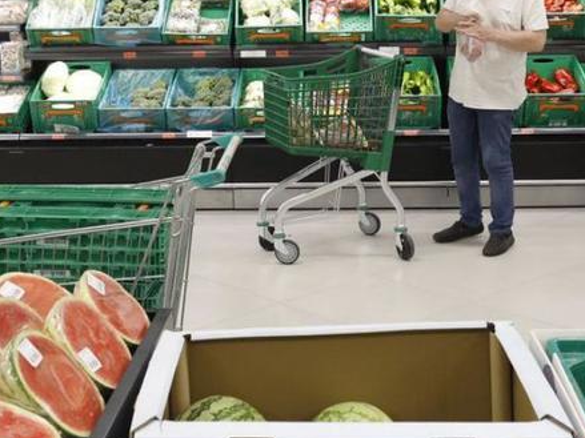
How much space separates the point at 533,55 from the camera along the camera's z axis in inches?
262

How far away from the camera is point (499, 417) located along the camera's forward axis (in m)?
1.90

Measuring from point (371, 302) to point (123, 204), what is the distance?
197cm

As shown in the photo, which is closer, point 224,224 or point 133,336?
point 133,336

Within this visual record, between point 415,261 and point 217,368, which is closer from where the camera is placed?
point 217,368

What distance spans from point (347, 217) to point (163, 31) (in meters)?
1.51

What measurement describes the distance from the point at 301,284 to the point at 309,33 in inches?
73.2

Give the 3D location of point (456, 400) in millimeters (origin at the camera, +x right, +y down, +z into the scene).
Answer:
(292, 322, 2019)

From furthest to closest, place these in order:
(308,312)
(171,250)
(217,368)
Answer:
(308,312) > (171,250) > (217,368)

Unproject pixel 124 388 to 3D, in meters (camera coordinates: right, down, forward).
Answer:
(-0.28, 0.28, 1.89)

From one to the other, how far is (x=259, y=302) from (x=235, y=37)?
7.14ft

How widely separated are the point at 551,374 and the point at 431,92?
15.6 ft

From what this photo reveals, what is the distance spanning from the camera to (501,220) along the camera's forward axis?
5.64 metres

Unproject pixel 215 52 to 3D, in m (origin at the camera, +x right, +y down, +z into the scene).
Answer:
(-0.45, -0.97, 6.58)

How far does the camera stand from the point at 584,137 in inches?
254

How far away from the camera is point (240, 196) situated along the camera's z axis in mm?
6598

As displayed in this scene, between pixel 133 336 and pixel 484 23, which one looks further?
pixel 484 23

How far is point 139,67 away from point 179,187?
430 cm

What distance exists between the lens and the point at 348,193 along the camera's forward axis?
261 inches

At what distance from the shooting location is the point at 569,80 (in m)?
6.50

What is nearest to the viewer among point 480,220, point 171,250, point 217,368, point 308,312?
point 217,368

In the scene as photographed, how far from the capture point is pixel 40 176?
21.7 ft

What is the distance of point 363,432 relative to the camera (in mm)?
1537
